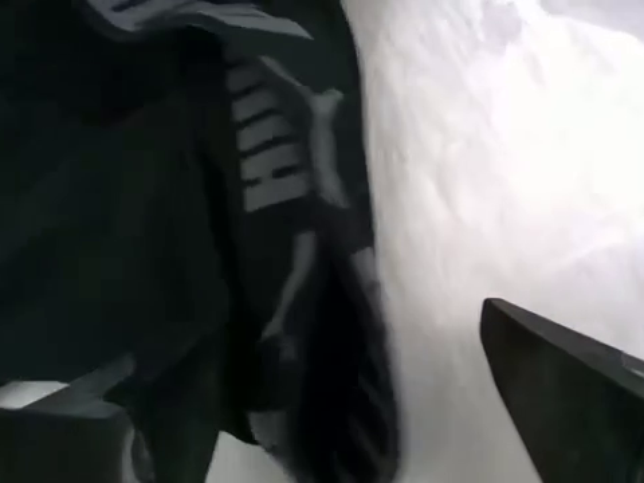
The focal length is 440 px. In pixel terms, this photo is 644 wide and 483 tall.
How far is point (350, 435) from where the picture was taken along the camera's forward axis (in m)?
0.112

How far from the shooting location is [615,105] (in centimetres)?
13.8

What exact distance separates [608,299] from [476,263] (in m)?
0.036

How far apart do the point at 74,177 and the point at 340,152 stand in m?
0.103

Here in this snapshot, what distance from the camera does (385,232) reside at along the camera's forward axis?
0.133m

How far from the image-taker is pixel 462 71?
0.499 ft

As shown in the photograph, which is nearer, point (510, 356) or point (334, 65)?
point (510, 356)

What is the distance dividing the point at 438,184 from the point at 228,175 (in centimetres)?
6.8

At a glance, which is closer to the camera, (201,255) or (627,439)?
(627,439)

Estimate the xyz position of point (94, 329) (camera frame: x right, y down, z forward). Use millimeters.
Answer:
(-73, 28, 137)

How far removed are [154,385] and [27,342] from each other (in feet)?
0.339

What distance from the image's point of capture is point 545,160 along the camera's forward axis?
5.33 inches

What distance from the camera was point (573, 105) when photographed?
0.462ft

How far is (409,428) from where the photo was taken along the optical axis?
112mm

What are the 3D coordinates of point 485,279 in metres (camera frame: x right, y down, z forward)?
(0.047, 0.011, 0.124)

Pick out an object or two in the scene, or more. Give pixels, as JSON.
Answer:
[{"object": "lettered band", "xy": [287, 201]}]

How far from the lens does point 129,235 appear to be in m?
0.150

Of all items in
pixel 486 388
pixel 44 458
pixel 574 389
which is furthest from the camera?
pixel 486 388
